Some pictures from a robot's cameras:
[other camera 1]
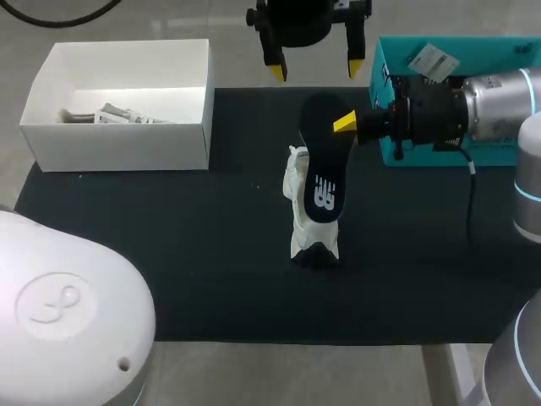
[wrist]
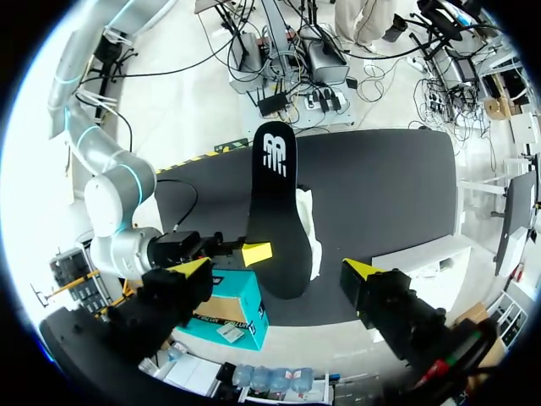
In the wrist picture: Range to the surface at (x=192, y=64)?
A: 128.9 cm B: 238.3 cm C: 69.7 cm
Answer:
A
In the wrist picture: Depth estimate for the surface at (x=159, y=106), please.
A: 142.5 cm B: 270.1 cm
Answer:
A
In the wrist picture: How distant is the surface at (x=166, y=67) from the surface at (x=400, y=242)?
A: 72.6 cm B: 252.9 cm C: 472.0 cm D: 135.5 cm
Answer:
B
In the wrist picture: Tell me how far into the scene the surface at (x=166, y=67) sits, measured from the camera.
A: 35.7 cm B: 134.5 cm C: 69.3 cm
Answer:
B
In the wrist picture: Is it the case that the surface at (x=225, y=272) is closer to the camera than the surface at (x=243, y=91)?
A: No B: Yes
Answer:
B
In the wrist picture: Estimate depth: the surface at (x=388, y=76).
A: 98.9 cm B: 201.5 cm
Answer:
A
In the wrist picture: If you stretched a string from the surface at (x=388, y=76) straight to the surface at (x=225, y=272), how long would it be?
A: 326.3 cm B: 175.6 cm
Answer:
B
